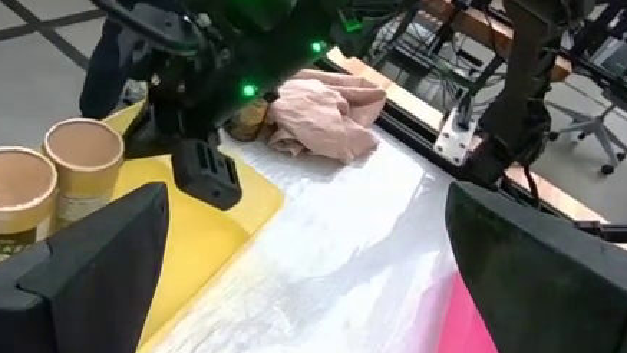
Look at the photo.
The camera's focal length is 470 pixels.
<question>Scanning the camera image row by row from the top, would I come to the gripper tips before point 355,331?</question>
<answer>yes</answer>
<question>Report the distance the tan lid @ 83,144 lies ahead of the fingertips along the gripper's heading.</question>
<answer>approximately 23.9 cm</answer>
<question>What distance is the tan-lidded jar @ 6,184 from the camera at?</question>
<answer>approximately 31.2 cm</answer>
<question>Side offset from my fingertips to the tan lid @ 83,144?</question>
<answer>left by 15.7 cm</answer>
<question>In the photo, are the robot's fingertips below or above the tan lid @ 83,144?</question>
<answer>below</answer>
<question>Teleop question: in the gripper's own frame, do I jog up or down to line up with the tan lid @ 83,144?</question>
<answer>down</answer>
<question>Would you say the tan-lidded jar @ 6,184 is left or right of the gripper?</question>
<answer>left</answer>
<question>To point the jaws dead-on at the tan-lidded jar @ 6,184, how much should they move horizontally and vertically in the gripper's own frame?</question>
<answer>left by 18.9 cm, then down by 8.9 cm</answer>
